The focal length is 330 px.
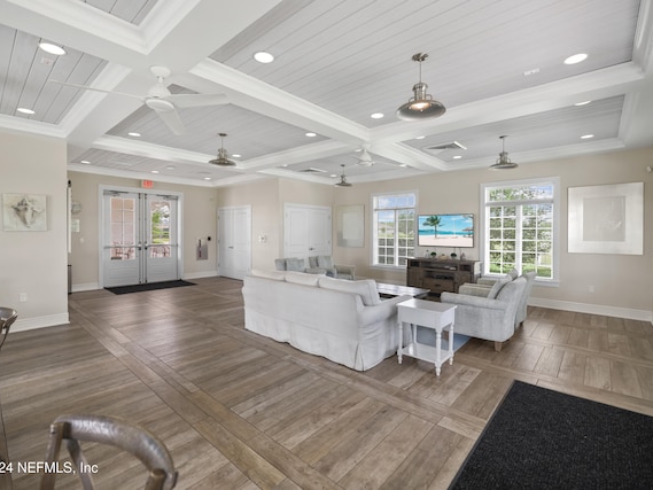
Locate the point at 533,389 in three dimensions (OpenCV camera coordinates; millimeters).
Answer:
(1944, 1358, 3042)

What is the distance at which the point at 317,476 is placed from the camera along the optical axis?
80.0 inches

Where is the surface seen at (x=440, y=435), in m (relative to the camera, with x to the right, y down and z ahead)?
(0.83, 1.39, 2.39)

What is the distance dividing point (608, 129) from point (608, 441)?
450cm

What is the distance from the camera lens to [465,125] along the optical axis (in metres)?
4.24

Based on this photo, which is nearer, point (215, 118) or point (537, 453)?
point (537, 453)

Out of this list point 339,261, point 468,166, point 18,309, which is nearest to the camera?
point 18,309

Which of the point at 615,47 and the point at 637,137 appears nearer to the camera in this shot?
the point at 615,47

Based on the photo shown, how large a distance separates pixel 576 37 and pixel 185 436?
4.33 m

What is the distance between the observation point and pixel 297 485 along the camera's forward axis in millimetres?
1962

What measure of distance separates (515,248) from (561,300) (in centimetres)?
123

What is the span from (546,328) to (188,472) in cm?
502

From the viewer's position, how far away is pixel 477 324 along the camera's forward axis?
4.09 meters

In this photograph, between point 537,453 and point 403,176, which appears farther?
point 403,176

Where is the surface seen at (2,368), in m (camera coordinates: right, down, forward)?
(-3.43, 1.32, 3.65)

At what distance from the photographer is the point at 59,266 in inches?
209

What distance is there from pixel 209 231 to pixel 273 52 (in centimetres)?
832

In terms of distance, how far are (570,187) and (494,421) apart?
517cm

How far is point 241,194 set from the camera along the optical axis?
9756mm

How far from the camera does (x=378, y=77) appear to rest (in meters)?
3.34

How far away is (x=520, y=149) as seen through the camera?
19.8 feet

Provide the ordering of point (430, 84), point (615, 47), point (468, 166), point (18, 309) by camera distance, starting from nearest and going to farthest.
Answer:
point (615, 47), point (430, 84), point (18, 309), point (468, 166)

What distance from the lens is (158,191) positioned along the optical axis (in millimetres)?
9345
